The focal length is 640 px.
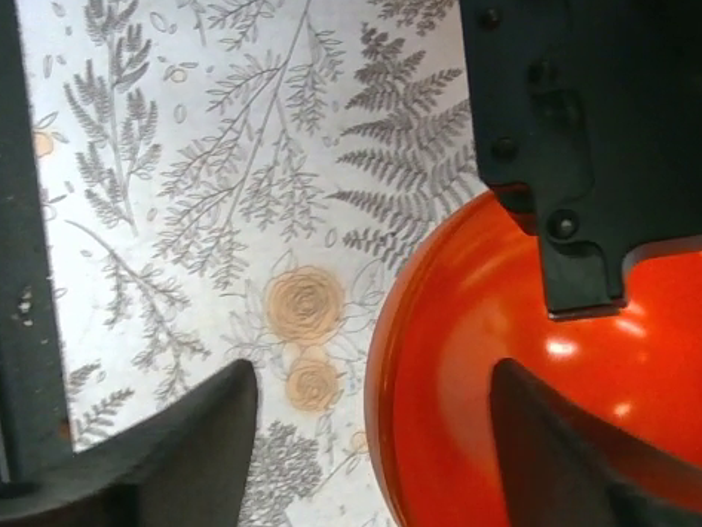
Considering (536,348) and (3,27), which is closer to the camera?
(536,348)

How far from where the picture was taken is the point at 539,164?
0.09m

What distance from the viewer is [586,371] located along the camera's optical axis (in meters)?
0.19

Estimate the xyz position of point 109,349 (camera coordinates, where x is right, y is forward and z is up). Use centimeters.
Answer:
(-11.2, 30.1, -4.0)

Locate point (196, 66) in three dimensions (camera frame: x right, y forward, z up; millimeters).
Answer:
(-69, 294, 88)

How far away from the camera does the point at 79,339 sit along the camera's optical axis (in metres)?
0.30

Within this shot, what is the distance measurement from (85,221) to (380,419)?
20.5cm

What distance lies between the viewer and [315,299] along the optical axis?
320 mm

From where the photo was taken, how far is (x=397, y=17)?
311mm

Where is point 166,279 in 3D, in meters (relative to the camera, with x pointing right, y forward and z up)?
(-0.086, 0.303, -0.008)

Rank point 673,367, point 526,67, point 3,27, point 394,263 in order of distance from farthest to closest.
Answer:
point 394,263, point 3,27, point 673,367, point 526,67

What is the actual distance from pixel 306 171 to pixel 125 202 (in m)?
0.08

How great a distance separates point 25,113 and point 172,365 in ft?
0.42

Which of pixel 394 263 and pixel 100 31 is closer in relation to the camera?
pixel 100 31

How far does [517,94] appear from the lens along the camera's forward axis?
0.291 feet

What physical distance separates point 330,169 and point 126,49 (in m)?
0.10

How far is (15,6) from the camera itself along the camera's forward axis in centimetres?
27.6

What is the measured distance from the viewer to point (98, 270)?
0.30 metres

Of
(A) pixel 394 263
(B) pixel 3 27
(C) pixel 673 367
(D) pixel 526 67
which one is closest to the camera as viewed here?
(D) pixel 526 67

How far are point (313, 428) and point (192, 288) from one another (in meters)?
0.10

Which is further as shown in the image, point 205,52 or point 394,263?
point 394,263

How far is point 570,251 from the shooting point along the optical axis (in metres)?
0.08

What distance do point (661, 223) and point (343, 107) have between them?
248 millimetres
